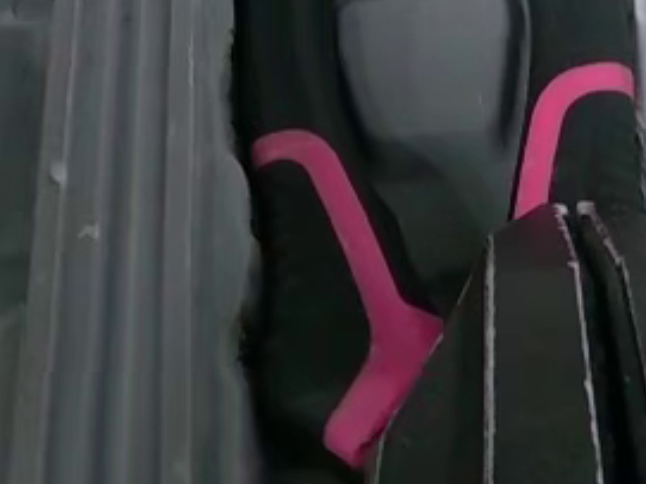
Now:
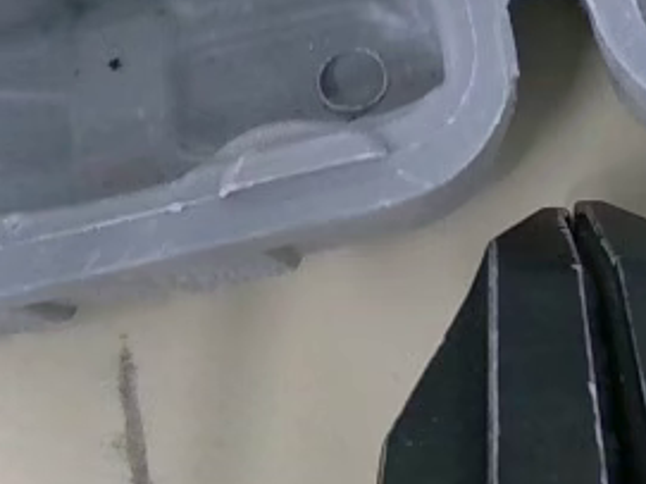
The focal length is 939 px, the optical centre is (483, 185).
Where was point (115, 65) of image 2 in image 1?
out of view
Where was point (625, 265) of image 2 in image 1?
on the gripper
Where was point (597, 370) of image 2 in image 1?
on the gripper
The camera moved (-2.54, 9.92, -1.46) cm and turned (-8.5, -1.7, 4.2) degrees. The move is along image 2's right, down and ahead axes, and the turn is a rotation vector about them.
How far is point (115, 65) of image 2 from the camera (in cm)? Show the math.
In image 1: out of view, so can't triangulate
Depth by eye ≈ 11.0 cm
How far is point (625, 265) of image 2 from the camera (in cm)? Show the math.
In image 1: it moves with the camera, so can't triangulate
Depth by eye ≈ 8.2 cm
